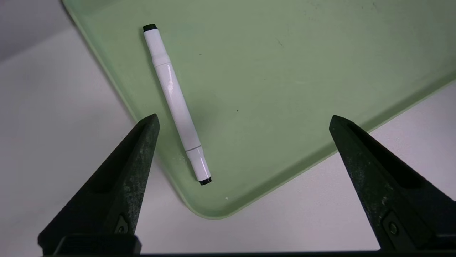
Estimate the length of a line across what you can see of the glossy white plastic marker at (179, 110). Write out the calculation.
Real span ≈ 15.3 cm
Edges: (148, 25), (206, 183)
Apparent span = √((206 - 148)² + (183 - 25)²) = 168 px
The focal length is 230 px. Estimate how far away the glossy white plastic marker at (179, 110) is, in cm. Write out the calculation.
Depth = focal length · real span / apparent span = 230 · 15.3 / 168 = 20.9 cm
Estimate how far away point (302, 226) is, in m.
0.253
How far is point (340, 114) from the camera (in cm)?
24.6
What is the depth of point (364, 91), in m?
0.247
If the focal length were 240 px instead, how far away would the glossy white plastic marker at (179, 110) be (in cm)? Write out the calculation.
Depth = focal length · real span / apparent span = 240 · 15.3 / 168 = 21.9 cm
